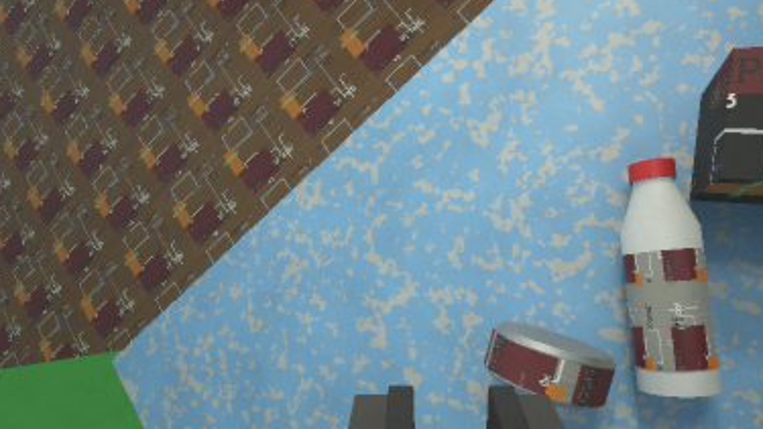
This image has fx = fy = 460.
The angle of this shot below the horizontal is 65°.
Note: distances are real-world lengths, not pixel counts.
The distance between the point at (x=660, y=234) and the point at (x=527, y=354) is 117 mm.
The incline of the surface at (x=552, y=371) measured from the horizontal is 6°.
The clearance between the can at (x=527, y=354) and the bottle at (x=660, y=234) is 15 mm.
